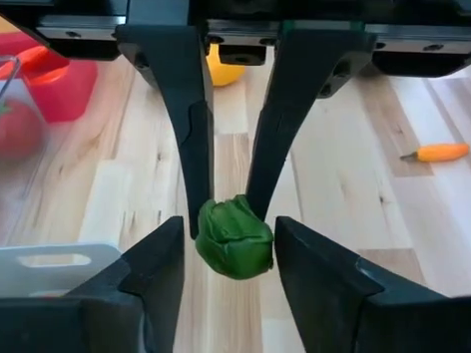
1. To make the yellow lemon at pixel (227,73) as far from the camera as the green pepper at pixel (235,238), which way would the yellow lemon at pixel (227,73) need to move, away from the camera or toward the camera?
toward the camera
2. Would a student be correct in claiming the camera is closer to the yellow lemon at pixel (227,73) than to the green pepper at pixel (235,238)?
no
3. If y coordinates were measured upward from the bottom edge of the photo, which of the yellow lemon at pixel (227,73) or the green pepper at pixel (235,238) would have the larger y?
the yellow lemon
